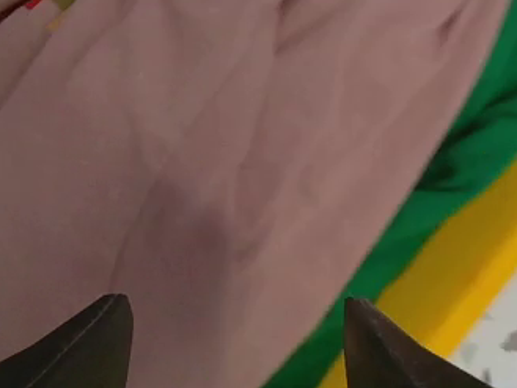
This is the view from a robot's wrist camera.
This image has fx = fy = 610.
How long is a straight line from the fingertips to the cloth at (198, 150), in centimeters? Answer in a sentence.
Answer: Distance from the claw tips to the cloth at (198, 150) is estimated at 5.8 cm.
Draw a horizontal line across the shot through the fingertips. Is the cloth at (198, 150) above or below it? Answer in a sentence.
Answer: The cloth at (198, 150) appears above the fingertips in the shot.
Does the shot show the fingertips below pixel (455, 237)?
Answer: Yes.
